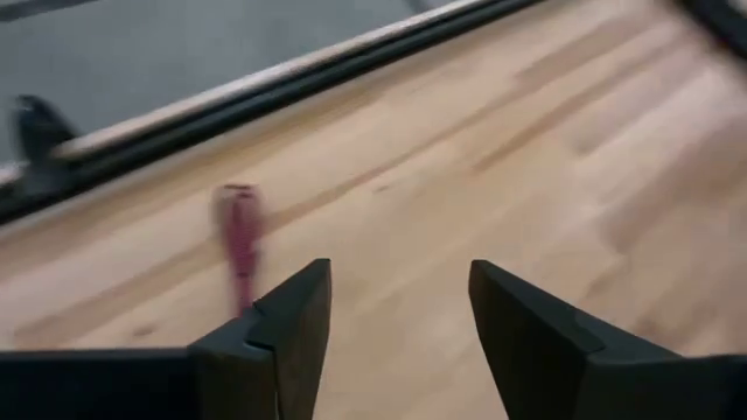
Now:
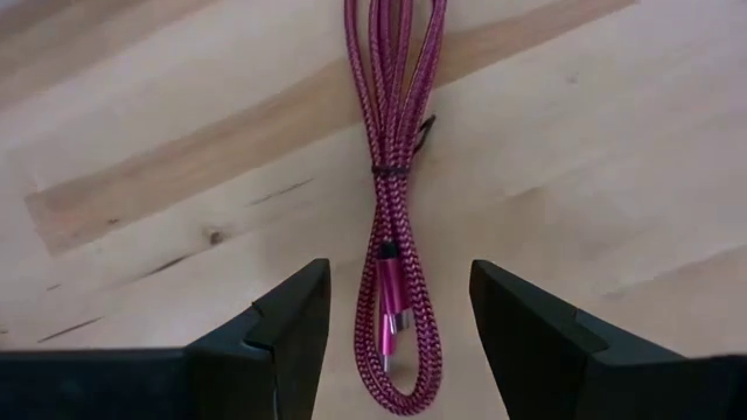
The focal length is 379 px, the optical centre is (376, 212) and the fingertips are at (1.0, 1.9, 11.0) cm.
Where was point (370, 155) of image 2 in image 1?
[234, 269]
